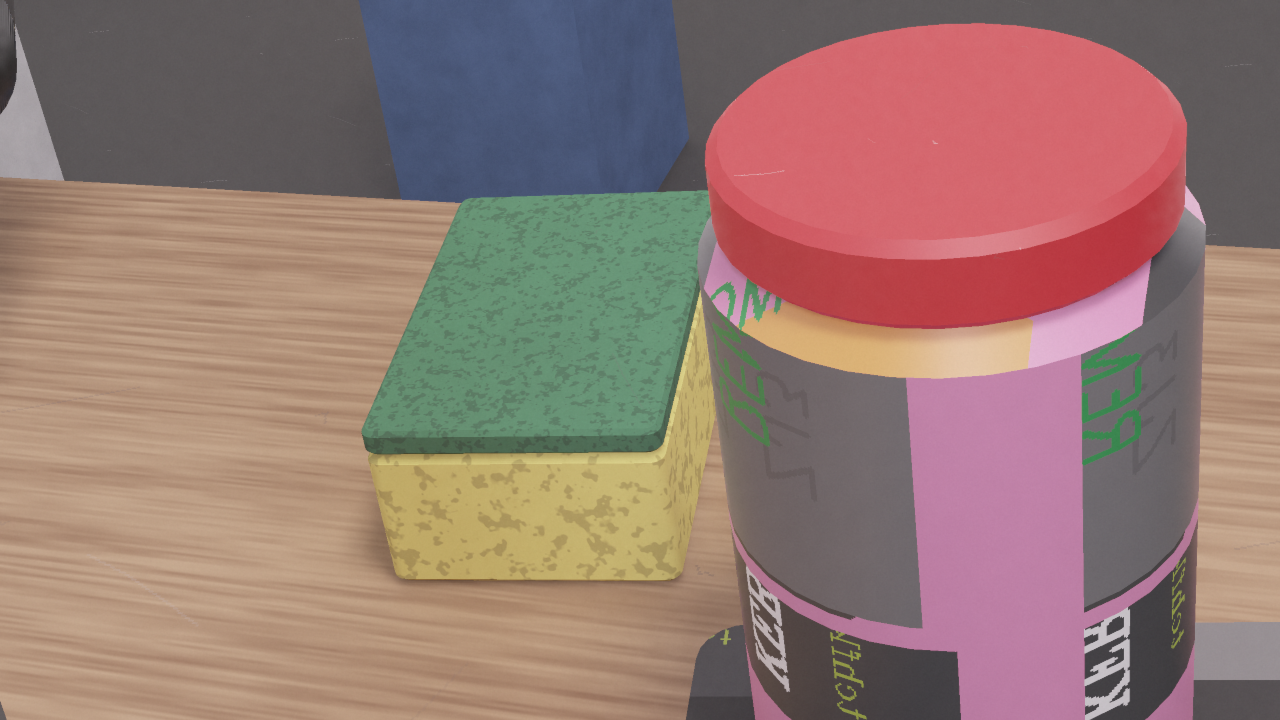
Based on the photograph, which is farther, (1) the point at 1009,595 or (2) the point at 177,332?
(2) the point at 177,332

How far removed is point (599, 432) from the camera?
0.43m

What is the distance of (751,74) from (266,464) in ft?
6.50

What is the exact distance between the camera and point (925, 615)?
330 mm

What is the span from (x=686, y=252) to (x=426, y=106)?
1.63m

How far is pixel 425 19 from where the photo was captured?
6.654 feet

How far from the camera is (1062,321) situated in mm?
306

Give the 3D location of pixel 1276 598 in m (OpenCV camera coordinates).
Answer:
(0.127, 0.047, 0.423)

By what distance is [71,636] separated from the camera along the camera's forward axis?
46.0 cm

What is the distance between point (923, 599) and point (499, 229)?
0.660ft

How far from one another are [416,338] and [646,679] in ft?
0.31

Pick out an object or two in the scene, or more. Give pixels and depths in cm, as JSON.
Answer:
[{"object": "sponge", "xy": [550, 394], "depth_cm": 44.2}]

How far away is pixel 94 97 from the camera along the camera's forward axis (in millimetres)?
2614

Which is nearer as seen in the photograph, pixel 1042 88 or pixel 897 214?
pixel 897 214

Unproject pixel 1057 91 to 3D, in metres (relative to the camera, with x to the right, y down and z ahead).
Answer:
(0.065, -0.042, 0.329)

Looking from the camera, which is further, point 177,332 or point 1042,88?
point 177,332

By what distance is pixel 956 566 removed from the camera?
0.32 metres

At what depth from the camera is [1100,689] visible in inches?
13.49
